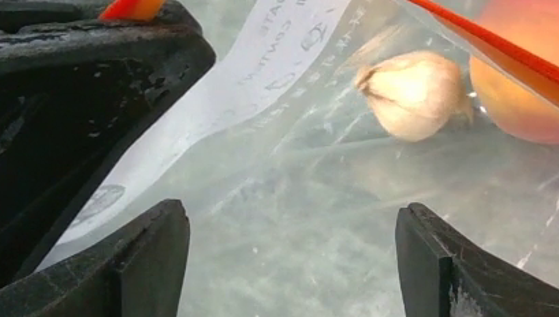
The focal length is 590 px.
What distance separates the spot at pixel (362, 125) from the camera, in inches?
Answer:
14.6
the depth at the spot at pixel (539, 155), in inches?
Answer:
12.2
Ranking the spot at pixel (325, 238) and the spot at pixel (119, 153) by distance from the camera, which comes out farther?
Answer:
spot at pixel (325, 238)
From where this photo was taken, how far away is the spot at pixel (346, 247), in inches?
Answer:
14.6
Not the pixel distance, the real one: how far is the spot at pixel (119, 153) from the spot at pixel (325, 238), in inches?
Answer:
10.2
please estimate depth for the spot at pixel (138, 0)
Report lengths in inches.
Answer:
4.7
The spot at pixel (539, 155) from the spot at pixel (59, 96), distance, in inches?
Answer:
10.5
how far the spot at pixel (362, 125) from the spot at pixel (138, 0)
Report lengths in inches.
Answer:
10.3
